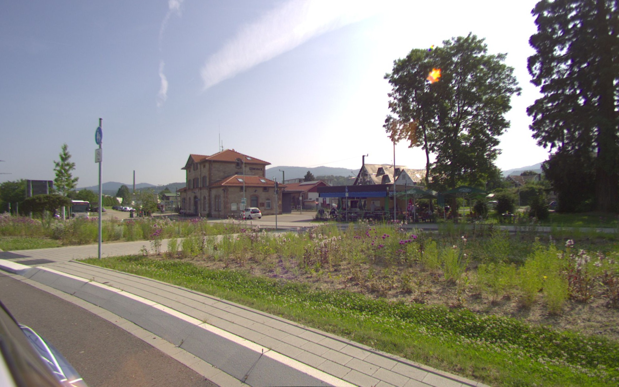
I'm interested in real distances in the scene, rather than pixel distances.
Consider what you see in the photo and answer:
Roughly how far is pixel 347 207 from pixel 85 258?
27046mm

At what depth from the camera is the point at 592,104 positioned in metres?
29.2

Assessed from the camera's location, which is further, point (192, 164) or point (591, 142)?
point (192, 164)

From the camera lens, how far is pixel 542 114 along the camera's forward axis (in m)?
29.9

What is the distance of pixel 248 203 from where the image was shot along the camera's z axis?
152 ft

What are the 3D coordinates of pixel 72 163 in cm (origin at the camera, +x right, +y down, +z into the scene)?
(-2006, -243, 2783)

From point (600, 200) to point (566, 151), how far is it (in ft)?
17.8

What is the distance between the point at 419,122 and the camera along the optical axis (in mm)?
31829

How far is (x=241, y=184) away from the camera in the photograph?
149 feet

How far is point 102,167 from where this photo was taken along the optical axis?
765cm

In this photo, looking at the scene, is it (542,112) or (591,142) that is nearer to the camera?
(591,142)

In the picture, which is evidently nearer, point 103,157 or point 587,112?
point 103,157

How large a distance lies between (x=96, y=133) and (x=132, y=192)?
18.5m

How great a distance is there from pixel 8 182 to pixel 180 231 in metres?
63.3

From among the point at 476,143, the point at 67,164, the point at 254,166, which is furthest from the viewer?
the point at 254,166

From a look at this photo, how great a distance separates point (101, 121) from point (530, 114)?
36.3 m

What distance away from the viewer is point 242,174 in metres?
51.0

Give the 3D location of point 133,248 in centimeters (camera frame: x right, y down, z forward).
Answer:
(-556, 177, 1045)

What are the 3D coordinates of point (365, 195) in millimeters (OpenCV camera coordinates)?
(6078, 315, 32424)

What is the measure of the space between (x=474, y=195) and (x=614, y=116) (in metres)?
15.1

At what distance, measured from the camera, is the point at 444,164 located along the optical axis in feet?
84.1

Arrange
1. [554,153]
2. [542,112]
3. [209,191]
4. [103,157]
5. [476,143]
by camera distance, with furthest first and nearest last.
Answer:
[209,191], [554,153], [542,112], [476,143], [103,157]

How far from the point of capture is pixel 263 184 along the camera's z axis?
47.5 meters
